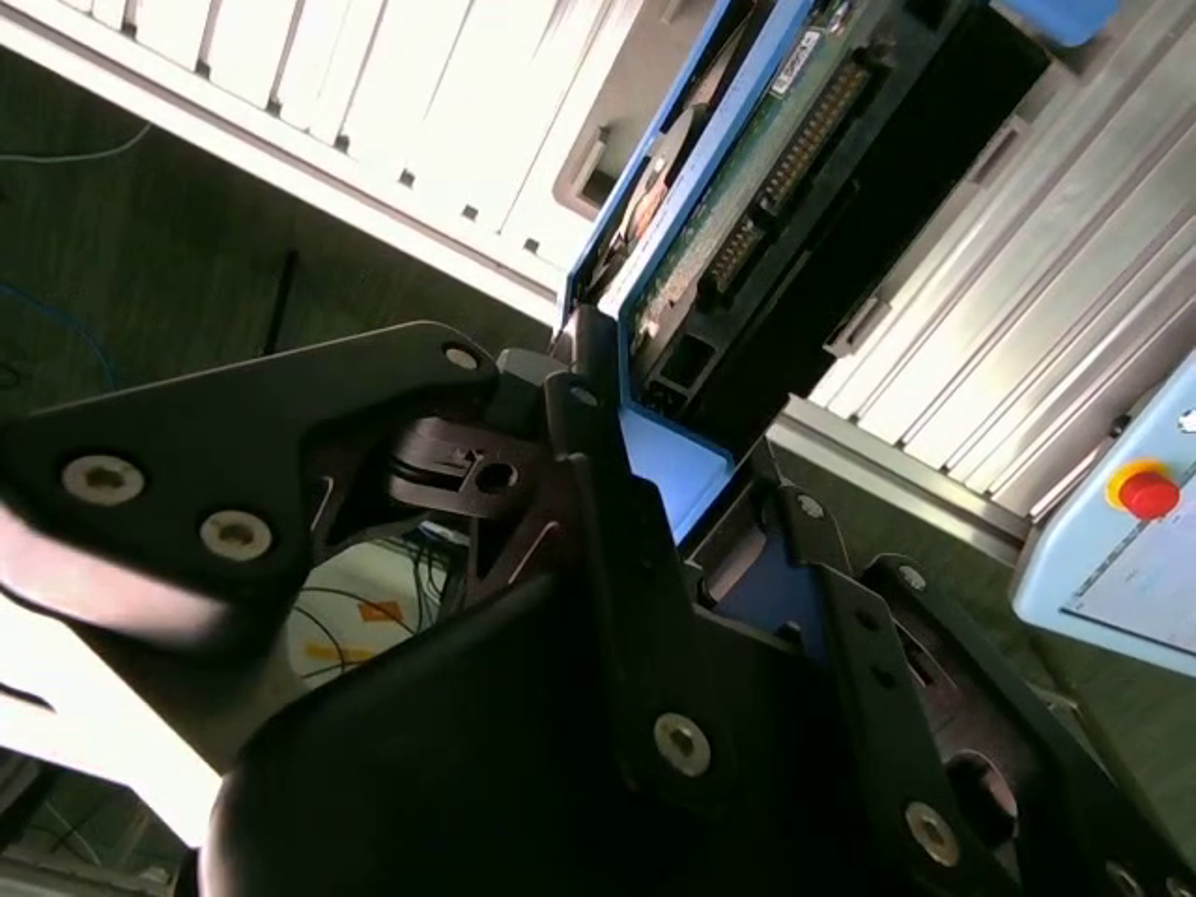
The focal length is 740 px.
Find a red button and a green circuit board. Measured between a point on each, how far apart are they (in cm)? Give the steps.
Red button: pixel (1144, 490), depth ~ 44.2 cm
Green circuit board: pixel (757, 178), depth ~ 12.2 cm
Offset across the image ~ 31.3 cm
Depth offset = 44.2 - 12.2 = 32.0 cm
Straight-line distance = sqrt(offset across the image**2 + depth offset**2) = sqrt(31.3**2 + 32.0**2) = 44.8 cm
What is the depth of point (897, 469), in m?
0.509
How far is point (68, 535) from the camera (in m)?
0.060
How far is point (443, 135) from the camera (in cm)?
40.9
